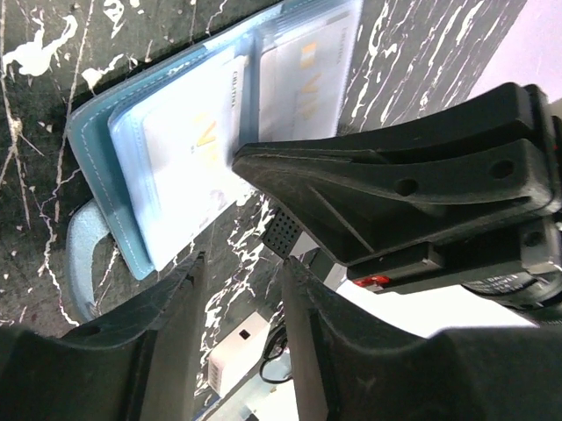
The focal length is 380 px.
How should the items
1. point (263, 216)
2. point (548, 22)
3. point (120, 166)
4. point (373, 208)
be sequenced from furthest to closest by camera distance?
1. point (548, 22)
2. point (263, 216)
3. point (373, 208)
4. point (120, 166)

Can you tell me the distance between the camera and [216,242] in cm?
24.3

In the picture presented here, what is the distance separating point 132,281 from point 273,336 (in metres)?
0.414

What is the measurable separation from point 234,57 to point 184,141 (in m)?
0.037

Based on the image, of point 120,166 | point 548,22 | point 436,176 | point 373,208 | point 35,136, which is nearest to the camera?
point 35,136

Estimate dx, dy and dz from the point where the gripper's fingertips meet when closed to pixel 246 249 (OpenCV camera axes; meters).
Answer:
(-0.012, 0.011, 0.141)

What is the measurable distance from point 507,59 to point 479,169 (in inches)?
22.34

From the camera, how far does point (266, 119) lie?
7.08 inches

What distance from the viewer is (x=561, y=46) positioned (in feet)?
1.826

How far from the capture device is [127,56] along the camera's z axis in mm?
117

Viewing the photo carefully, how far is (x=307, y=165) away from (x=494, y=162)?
72 millimetres

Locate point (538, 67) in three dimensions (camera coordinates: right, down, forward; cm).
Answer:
(37.1, -20.6, 57.9)

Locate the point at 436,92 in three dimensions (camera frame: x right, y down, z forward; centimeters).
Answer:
(18.1, -13.8, 45.9)

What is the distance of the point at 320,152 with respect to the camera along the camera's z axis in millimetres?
176

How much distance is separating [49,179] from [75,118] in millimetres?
25

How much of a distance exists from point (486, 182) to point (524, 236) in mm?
25

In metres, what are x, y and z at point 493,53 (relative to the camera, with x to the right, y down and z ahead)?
(0.306, -0.228, 0.575)

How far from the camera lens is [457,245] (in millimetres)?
172

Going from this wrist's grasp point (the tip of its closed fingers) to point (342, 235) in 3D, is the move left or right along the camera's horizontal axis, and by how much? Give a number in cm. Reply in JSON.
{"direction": "right", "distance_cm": 4.7}

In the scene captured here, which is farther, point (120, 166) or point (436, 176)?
point (436, 176)

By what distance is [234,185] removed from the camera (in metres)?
0.199

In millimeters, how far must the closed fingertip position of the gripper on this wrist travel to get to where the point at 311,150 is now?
62

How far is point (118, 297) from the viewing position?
7.56 inches

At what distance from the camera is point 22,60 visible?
0.306 ft

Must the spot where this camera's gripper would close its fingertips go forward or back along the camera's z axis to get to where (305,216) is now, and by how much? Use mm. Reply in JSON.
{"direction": "forward", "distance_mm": 52}

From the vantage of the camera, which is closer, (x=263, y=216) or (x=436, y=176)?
(x=436, y=176)
